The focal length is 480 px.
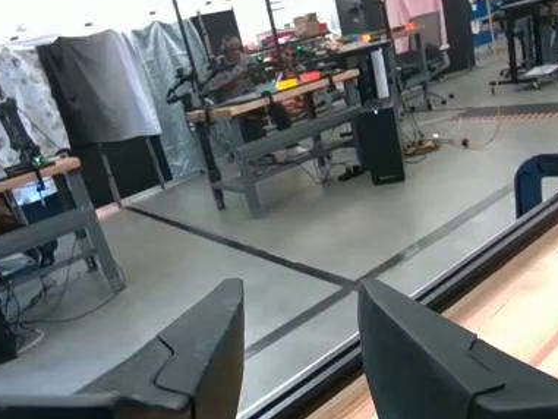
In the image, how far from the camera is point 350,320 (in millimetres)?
2097

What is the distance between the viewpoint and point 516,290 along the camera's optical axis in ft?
1.436

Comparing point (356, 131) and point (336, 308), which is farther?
point (356, 131)

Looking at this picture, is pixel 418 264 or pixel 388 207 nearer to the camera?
pixel 418 264

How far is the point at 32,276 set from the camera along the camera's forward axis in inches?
114.49

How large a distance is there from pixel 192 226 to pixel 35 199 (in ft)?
4.053

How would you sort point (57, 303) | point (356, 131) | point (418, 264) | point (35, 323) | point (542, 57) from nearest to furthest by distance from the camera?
point (418, 264) → point (35, 323) → point (57, 303) → point (356, 131) → point (542, 57)

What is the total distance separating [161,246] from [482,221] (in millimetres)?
2263

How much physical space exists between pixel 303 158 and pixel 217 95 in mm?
908

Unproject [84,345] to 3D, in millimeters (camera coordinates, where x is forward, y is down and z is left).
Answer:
(2441, 714, 1026)

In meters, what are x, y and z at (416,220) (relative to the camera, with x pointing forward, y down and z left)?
(2.986, 0.070, -0.856)

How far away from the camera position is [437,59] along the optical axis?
5446 millimetres

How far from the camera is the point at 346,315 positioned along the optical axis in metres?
2.147

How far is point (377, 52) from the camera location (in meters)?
4.639

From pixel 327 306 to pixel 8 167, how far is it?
2072mm

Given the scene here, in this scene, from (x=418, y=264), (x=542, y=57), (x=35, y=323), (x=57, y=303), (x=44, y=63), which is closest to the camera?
(x=418, y=264)

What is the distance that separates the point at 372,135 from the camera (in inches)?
147.52

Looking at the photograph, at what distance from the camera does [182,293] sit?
277.9cm

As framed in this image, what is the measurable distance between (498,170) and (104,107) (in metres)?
3.864

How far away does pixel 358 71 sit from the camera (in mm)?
4221

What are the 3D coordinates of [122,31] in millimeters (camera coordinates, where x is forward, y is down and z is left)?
(4995, -1882, 1661)

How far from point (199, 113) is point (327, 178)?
125.4 centimetres

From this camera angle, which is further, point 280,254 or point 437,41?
point 437,41
